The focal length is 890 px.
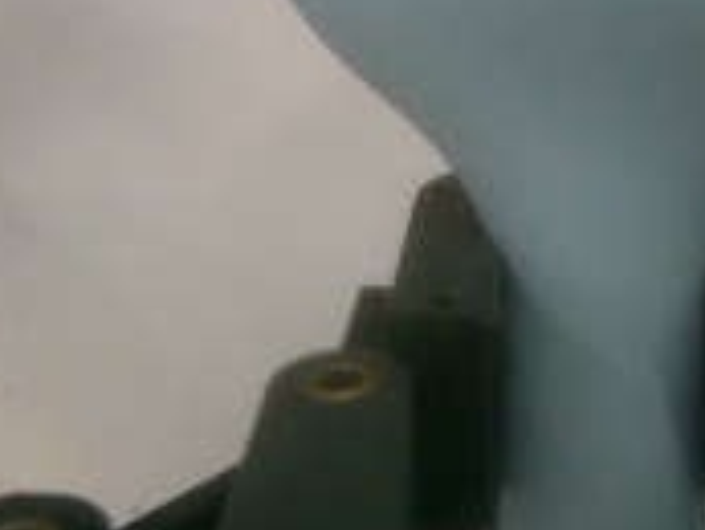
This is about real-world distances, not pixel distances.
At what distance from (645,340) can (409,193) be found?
186 mm

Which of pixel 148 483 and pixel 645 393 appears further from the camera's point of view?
pixel 148 483

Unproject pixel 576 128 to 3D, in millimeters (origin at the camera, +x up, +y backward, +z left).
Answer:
(11, -66, -17)

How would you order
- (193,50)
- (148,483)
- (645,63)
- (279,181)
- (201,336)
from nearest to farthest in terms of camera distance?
(645,63), (148,483), (201,336), (279,181), (193,50)

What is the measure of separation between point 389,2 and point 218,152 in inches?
8.71

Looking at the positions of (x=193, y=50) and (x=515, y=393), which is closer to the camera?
(x=515, y=393)

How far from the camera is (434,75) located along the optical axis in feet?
0.22

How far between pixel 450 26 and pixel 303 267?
0.19 meters

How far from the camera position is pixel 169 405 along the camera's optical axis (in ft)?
0.76

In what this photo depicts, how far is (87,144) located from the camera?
294mm

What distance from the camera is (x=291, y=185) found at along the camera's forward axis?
0.876 ft

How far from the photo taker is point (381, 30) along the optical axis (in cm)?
6.7

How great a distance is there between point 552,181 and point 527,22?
1.4 centimetres

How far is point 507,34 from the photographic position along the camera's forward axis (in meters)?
0.06

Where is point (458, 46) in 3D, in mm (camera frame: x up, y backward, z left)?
(16, -64, -8)

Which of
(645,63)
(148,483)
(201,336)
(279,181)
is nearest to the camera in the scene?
(645,63)

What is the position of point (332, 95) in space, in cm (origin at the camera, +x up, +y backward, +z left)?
(5.5, -28.7, 0.6)

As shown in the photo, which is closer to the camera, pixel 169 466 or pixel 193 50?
pixel 169 466

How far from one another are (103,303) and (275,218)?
5.0cm

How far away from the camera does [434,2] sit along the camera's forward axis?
6.3 centimetres

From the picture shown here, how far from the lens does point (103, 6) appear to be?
33.8cm

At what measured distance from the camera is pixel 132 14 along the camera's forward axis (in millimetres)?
333
